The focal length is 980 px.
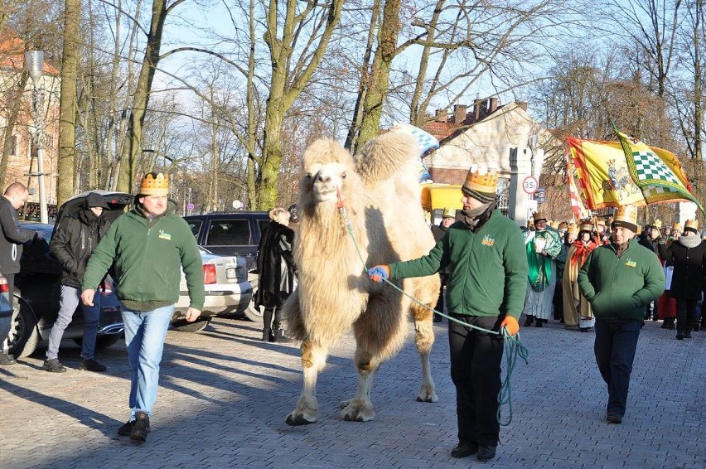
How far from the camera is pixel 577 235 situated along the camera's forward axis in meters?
19.3

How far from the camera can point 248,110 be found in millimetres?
28766

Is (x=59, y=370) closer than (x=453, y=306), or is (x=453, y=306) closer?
(x=453, y=306)

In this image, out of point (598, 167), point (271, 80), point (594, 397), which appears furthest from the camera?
point (271, 80)

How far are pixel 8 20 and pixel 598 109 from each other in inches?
1256

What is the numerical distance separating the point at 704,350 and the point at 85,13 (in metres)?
16.5

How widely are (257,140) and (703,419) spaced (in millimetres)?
20212

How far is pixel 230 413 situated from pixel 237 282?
6.05 m

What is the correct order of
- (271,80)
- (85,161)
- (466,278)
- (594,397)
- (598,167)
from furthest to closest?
(85,161)
(271,80)
(598,167)
(594,397)
(466,278)

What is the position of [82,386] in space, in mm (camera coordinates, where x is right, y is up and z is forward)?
(-2715, -1526, 9836)

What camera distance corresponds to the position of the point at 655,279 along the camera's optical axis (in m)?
9.12

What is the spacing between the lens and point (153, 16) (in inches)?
930

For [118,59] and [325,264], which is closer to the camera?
[325,264]

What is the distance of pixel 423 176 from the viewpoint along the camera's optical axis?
15141 millimetres

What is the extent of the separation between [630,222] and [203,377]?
4.82 m

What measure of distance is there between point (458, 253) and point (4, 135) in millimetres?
23930

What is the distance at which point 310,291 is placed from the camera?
8.05 meters

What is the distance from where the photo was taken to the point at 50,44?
22.5 m

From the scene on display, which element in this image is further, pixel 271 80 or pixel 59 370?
pixel 271 80

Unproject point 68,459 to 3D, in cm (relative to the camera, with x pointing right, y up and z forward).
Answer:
(-197, -155, 677)

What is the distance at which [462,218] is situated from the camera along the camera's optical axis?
24.4ft

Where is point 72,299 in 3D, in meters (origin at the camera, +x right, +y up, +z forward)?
(-3.09, -0.72, 10.81)

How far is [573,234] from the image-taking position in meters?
19.3
